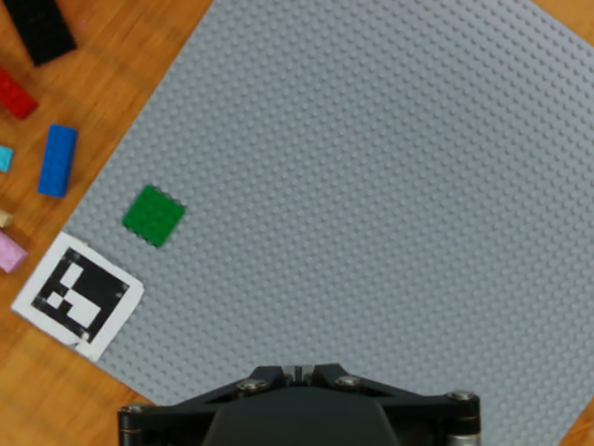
- Give the depth of the point at (x=559, y=134) relative to the camera.
- 39.3 cm.
- Distance, the point at (x=559, y=134) to the point at (x=352, y=242)?
- 16.4 cm.
- what's the real distance the point at (x=401, y=269) to the point at (x=177, y=114)
- 19.1 cm.
- Compute the depth of the point at (x=439, y=227) in camera coordinates.
- 39.6 cm.
- Give an estimate of the distance between the point at (x=40, y=214) and the point at (x=439, y=227).
- 28.2 cm.
